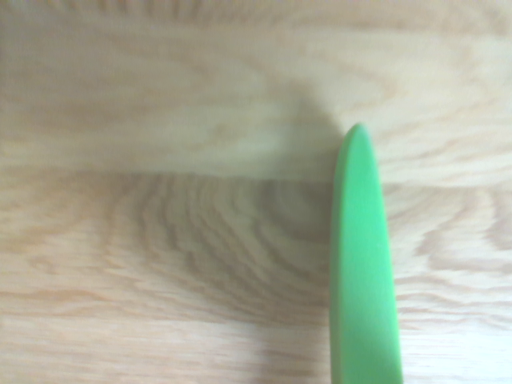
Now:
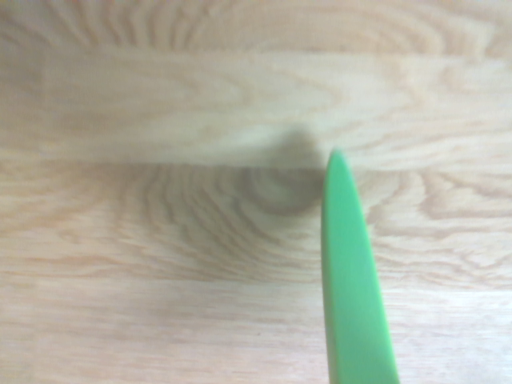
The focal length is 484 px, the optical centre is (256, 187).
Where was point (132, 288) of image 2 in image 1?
[123, 330]
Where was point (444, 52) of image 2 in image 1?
out of view
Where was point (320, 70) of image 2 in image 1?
[369, 55]
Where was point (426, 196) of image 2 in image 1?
[494, 220]
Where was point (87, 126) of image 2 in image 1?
[63, 122]
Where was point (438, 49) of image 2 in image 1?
out of view
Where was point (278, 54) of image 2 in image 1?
[314, 32]
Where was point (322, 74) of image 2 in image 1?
[372, 60]
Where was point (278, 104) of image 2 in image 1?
[312, 98]
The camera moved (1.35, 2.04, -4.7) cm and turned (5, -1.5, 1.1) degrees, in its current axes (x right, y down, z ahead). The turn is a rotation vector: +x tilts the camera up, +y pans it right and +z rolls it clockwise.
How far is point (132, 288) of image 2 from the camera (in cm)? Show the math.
Match in image 1: (123, 330)
Lens distortion: small
With the camera's turn undone = (123, 330) rotated by (-5, 1.5, -1.1) degrees = (136, 379)
Disparity in y = 379 − 288 = 91 px
Pixels from centre = 379 − 187 = 192 px
Depth = (focal length × move down − pixels from centre × move ahead) / disparity = (484 × 2.04 − 192 × (-4.7)) / 91 = (987.36 − (-902.4)) / 91 = 1889.76 / 91 = 20.8 cm
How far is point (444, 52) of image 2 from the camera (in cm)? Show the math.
Match in image 1: out of view, so can't triangulate
Depth by eye ≈ 21.2 cm
